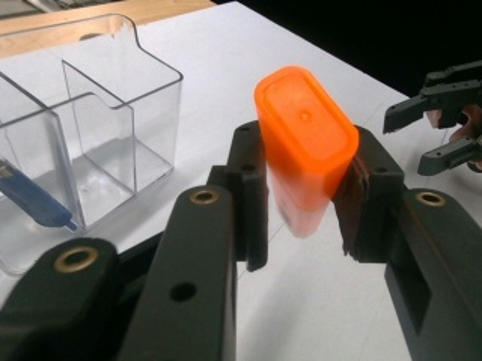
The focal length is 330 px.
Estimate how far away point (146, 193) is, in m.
0.245
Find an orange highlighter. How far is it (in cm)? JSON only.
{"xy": [306, 128], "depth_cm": 9.1}
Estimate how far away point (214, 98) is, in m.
0.348
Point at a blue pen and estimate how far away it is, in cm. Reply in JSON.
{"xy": [17, 185], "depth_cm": 14.9}
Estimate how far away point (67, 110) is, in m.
0.147
